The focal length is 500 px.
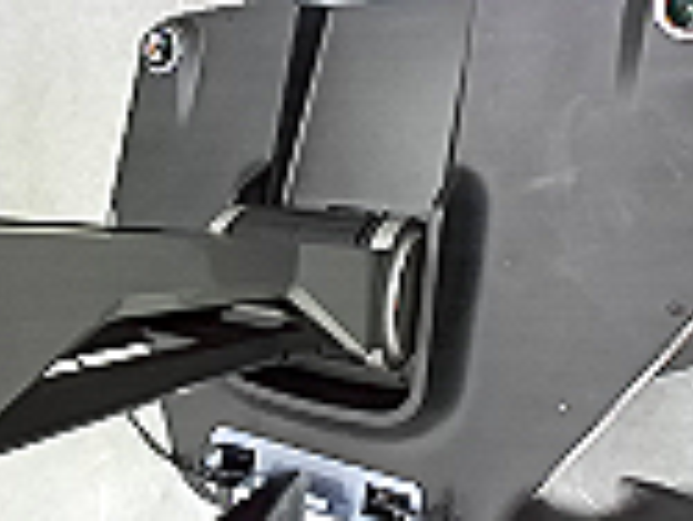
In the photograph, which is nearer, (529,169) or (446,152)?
(529,169)

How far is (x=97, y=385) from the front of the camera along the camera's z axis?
209 mm

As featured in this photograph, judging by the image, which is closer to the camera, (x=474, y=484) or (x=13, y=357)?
(x=13, y=357)

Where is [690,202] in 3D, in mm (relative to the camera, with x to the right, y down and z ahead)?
(250, -42, 343)

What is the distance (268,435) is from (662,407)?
0.491 metres

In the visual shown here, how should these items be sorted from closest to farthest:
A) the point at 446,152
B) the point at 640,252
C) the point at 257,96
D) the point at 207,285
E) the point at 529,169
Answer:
the point at 207,285
the point at 640,252
the point at 529,169
the point at 446,152
the point at 257,96

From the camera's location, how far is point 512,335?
1.241 ft

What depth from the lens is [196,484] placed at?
0.512 m

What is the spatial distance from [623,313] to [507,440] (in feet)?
0.425

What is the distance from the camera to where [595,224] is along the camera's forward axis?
0.367m

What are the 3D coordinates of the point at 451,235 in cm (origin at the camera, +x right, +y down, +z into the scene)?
(8.7, -2.1, 40.6)

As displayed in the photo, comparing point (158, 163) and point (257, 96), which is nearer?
point (257, 96)

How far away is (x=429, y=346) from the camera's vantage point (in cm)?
38.5

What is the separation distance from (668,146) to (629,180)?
0.036m

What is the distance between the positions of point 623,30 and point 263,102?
34.5cm

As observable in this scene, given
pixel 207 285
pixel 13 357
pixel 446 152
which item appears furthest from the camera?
pixel 446 152

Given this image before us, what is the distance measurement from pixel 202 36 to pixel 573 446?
0.564m

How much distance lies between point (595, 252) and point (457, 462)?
196 millimetres

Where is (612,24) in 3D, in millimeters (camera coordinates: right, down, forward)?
(211, -188, 380)

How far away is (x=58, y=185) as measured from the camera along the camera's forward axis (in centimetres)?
111.2

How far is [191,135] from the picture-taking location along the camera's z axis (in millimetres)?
580

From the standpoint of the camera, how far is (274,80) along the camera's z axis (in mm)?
535

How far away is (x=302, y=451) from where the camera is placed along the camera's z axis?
0.460 m
